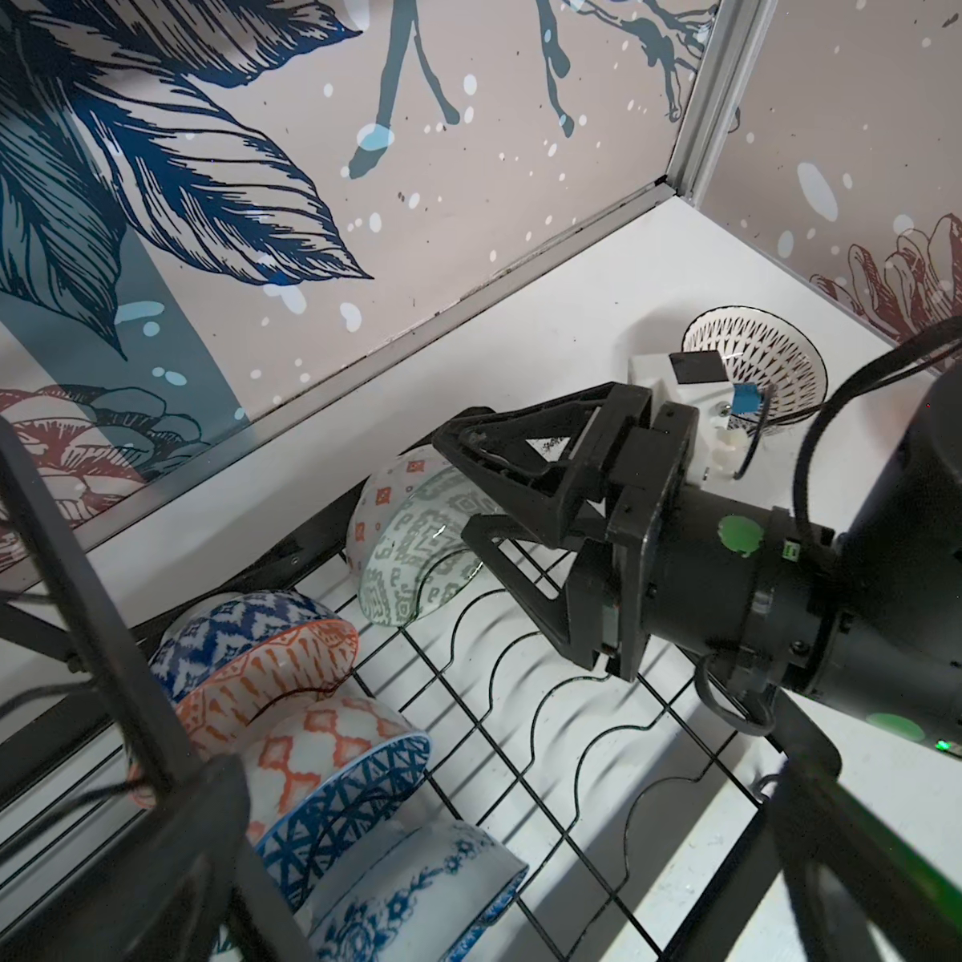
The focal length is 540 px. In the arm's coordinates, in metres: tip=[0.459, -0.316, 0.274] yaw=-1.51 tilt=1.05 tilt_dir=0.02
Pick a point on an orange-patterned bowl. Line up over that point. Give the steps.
Orange-patterned bowl: at (271, 665)
Going straight down, the gripper lands at: (476, 823)
Error right in the picture ~ -0.097 m
Error up in the picture ~ 0.059 m
Picture right, in the arm's axes = (cos(yaw), sin(yaw)) = (cos(-1.51), sin(-1.51)) = (0.061, -0.998)
Picture up, in the arm's axes = (-sin(yaw), cos(yaw)) = (0.998, 0.061)
Move = error right * picture right + error up * picture up = -0.097 * (0.061, -0.998) + 0.059 * (0.998, 0.061) = (0.053, 0.100) m
Target = tip + move = (0.459, -0.316) + (0.053, 0.100) = (0.512, -0.216) m
Distance to move = sqrt(0.053**2 + 0.100**2) = 0.113 m
Lined up before the move (within 0.02 m)? 0.113 >= 0.02, so no
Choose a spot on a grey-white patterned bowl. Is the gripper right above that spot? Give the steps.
Grey-white patterned bowl: at (402, 558)
Going straight down, the gripper lands at: (476, 823)
Error right in the picture ~ -0.045 m
Error up in the picture ~ 0.125 m
Picture right, in the arm's axes = (cos(yaw), sin(yaw)) = (cos(-1.51), sin(-1.51)) = (0.061, -0.998)
Picture up, in the arm's axes = (-sin(yaw), cos(yaw)) = (0.998, 0.061)
Move = error right * picture right + error up * picture up = -0.045 * (0.061, -0.998) + 0.125 * (0.998, 0.061) = (0.122, 0.053) m
Target = tip + move = (0.459, -0.316) + (0.122, 0.053) = (0.581, -0.263) m
Distance to move = sqrt(0.122**2 + 0.053**2) = 0.133 m
Lined up (within 0.02 m)? 0.133 >= 0.02, so no
